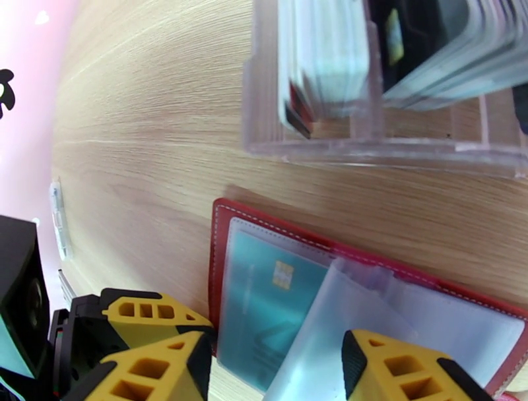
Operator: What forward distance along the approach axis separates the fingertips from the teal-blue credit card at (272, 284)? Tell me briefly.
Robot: I'd say 2.9 cm.
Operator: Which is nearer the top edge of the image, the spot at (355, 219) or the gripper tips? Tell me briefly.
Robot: The spot at (355, 219) is closer to the top edge than the gripper tips.
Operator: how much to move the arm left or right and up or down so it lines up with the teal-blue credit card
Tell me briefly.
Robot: Correction is 0.2 cm to the left and 0.3 cm up.
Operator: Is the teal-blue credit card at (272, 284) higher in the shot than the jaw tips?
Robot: Yes.
